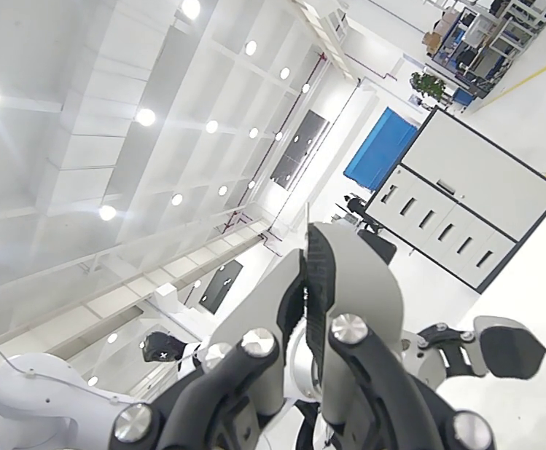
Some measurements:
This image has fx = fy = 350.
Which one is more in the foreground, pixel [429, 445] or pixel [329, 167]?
pixel [429, 445]
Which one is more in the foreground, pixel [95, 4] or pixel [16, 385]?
pixel [16, 385]
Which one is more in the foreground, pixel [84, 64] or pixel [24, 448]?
pixel [24, 448]
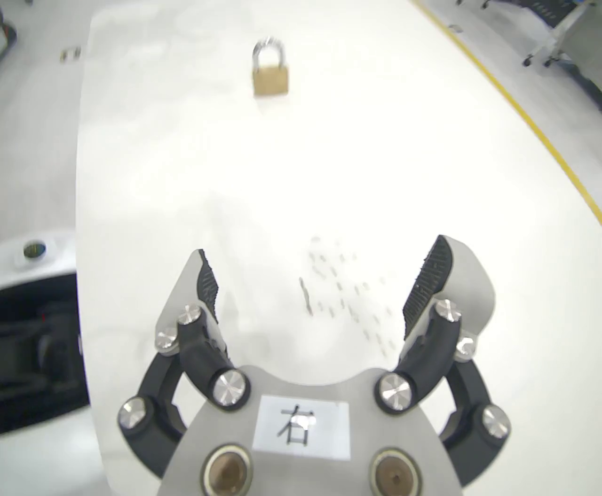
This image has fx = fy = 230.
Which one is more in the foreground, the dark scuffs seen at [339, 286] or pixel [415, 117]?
dark scuffs seen at [339, 286]
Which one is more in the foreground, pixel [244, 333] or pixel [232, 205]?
pixel [244, 333]
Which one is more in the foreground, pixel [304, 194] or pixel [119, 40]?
pixel [304, 194]
